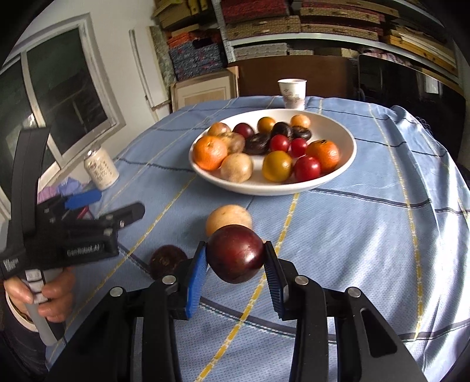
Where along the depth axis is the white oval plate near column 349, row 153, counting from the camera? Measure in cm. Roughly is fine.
About 20 centimetres
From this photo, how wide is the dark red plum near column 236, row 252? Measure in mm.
About 39 millimetres
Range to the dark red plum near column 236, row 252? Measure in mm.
About 106 millimetres
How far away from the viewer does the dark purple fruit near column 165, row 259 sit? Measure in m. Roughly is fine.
About 0.16 metres
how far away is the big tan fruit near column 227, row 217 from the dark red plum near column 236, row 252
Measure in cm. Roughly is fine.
About 6 centimetres
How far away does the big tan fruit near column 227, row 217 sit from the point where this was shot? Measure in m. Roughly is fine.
About 0.17 metres
